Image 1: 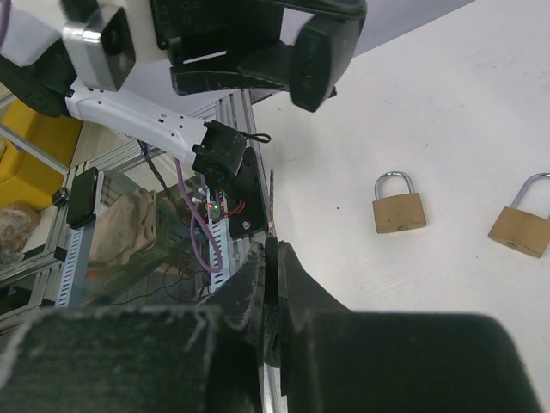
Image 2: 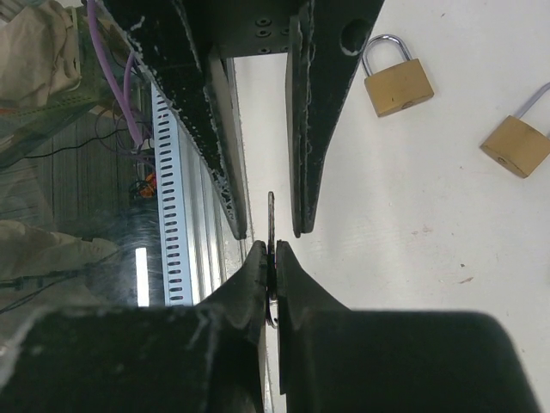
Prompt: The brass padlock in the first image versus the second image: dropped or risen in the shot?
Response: Dropped.

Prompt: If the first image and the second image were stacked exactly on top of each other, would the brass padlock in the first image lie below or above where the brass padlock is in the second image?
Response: Below.

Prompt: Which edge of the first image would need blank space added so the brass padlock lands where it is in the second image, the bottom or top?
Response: Bottom.

